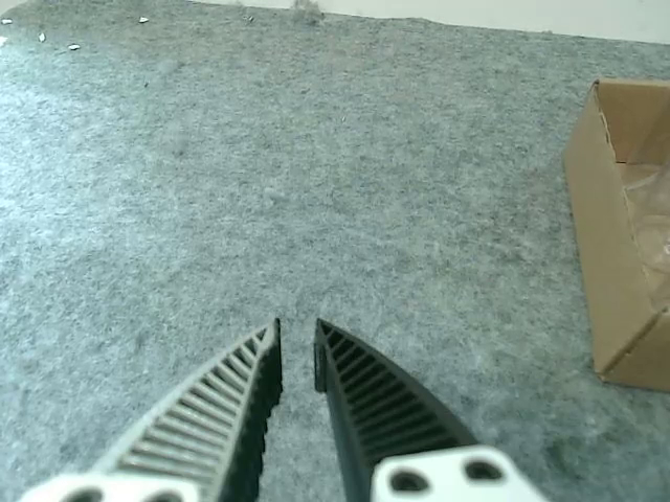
Prompt: distance camera pixel 81,230
A: 0.162 metres
B: 0.044 metres
C: 0.310 metres
D: 0.085 metres
Response: C

Prompt: Give the depth of pixel 662,392 relative to the camera.
A: 0.472 metres
B: 0.229 metres
Response: B

Prompt: I want to know how far pixel 559,393 is from the camera.
A: 0.135 metres
B: 0.233 metres
C: 0.701 metres
D: 0.404 metres
Response: B

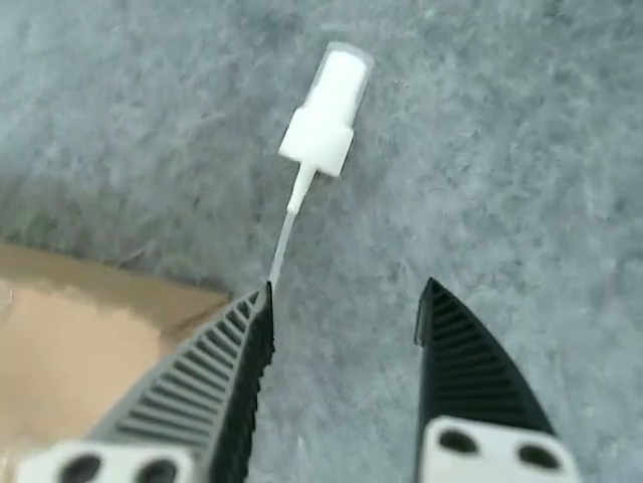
Prompt: distance camera pixel 69,36
A: 0.524 metres
B: 0.297 metres
C: 0.168 metres
D: 0.095 metres
Response: C

Prompt: Give the depth of pixel 509,406 relative to the camera.
A: 0.082 metres
B: 0.024 metres
C: 0.151 metres
D: 0.044 metres
Response: A

Prompt: I want to know how far pixel 411,194 is from the camera.
A: 0.526 metres
B: 0.286 metres
C: 0.965 metres
D: 0.156 metres
Response: D

